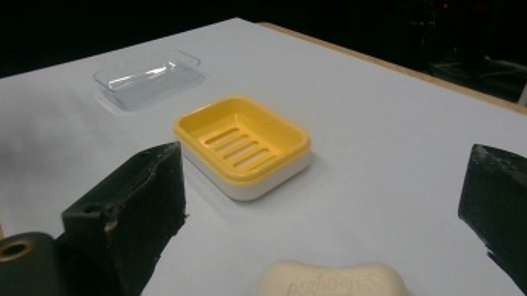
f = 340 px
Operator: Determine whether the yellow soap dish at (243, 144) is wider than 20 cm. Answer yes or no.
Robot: no
